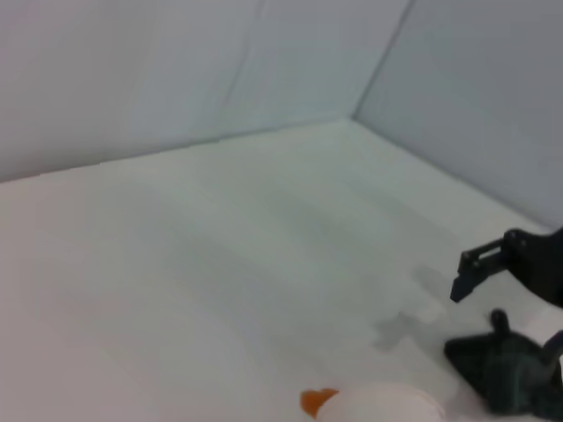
> Please report the distance between the lens and the cup @ 381,415. Measure in metres. Just the number.
0.297
> What's the distance from my viewpoint to the rag @ 509,371? Measure in metres. Just the number.
0.433
> What distance separates point 125,161 from the camera? Measure in metres. Just the number.
0.556
> Estimate depth: point 285,49. Measure in metres. Just the number.
0.689
